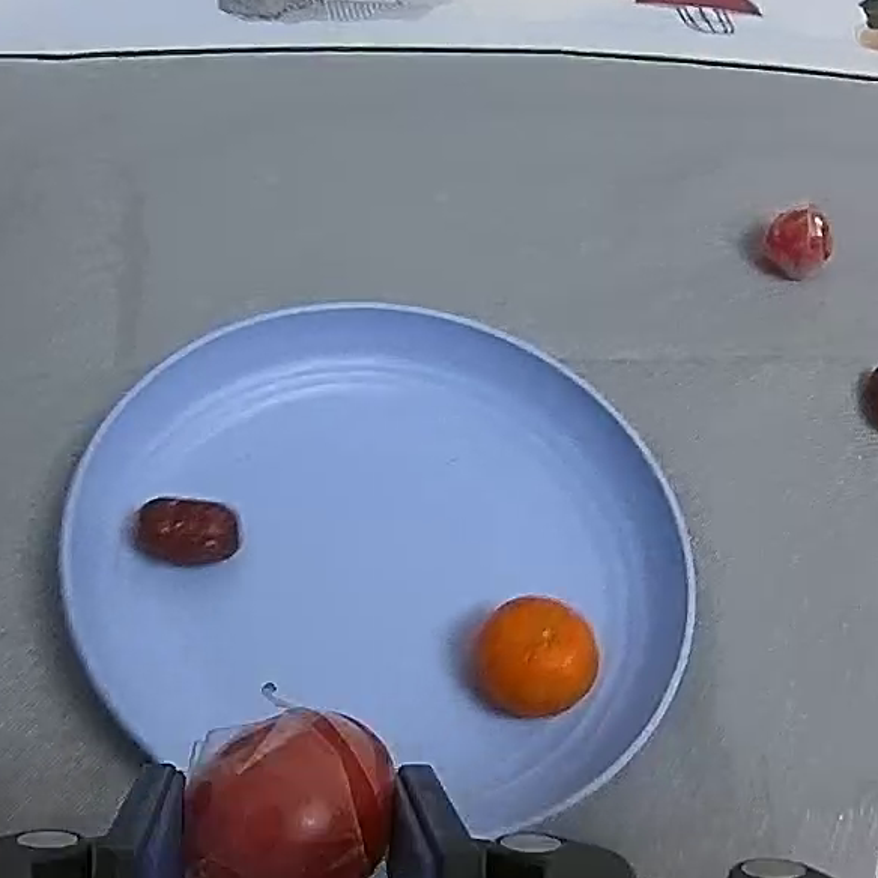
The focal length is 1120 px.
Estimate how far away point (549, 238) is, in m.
0.45
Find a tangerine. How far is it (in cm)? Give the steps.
Location: (538, 659)
Opposite edges: (474, 656), (599, 656)
Size in the image = 599 - 474 = 125 px
Real size ≈ 3.7 cm
Distance = focal length · real size / size in the image = 1120 · 3.7 / 125 = 33.2 cm
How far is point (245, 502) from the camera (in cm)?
36.4
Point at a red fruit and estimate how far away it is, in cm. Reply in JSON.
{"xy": [289, 815], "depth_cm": 13.4}
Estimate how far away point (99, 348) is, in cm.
40.5
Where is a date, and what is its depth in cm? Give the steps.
Location: (172, 529)
Opposite edges: (134, 532), (239, 532)
Size in the image = 239 - 134 = 105 px
Real size ≈ 3.3 cm
Distance = focal length · real size / size in the image = 1120 · 3.3 / 105 = 35.2 cm
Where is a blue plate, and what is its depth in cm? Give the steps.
Location: (414, 469)
Opposite edges: (71, 483), (692, 628)
Size in the image = √((692 - 71)² + (628 - 483)²) = 638 px
Real size ≈ 19.7 cm
Distance = focal length · real size / size in the image = 1120 · 19.7 / 638 = 34.6 cm
